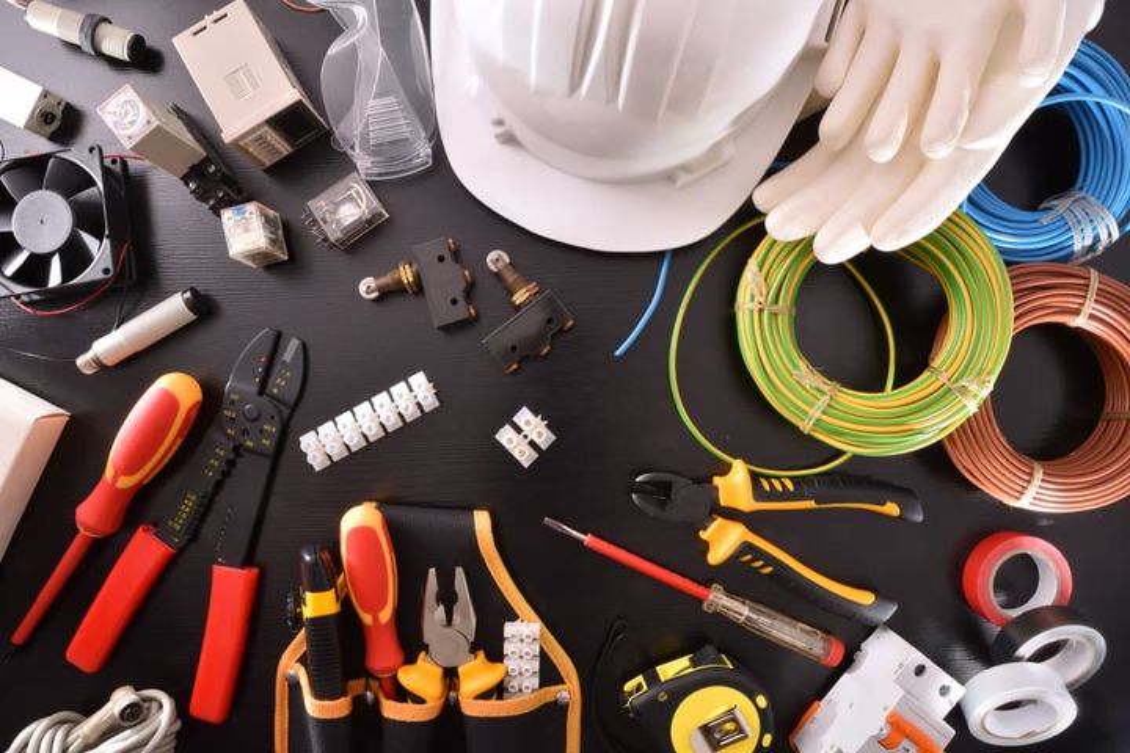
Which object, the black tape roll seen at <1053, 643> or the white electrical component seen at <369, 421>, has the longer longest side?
The white electrical component, I'd say.
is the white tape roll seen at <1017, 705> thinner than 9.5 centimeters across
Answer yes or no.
Yes.
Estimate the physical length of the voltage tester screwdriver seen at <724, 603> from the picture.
That's around 19.3 centimeters.
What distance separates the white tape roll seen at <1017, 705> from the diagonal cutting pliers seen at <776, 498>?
~19.6 centimeters
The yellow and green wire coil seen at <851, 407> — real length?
Estimated 18.9 centimeters.
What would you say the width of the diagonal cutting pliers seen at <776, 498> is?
My estimate is 5.7 centimeters.
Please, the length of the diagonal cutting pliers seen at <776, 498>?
Maybe 16.8 centimeters.
